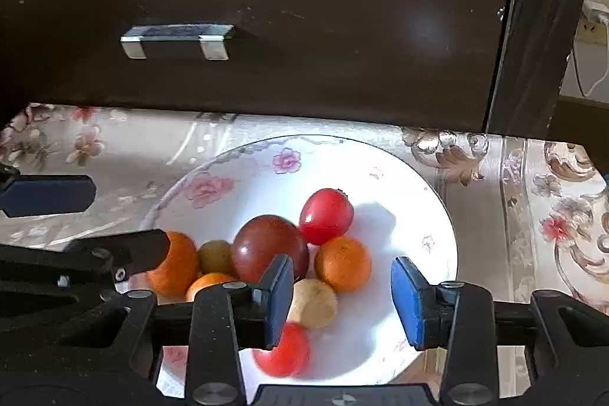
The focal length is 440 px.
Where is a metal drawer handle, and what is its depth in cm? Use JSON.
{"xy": [146, 42], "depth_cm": 29.3}
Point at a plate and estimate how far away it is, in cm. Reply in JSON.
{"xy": [401, 217], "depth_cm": 25.7}
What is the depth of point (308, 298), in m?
0.207
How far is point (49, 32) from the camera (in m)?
0.322
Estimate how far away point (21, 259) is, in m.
0.101
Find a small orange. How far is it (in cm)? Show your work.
Position in the image: (342, 261)
Opposite edges: (322, 246), (367, 281)
Apparent size = √((367 - 322)² + (281 - 246)²) = 57 px
Physical size ≈ 3.0 cm
Distance from the camera = focal length × physical size / apparent size = 440 × 3.0 / 57 = 23.2 cm
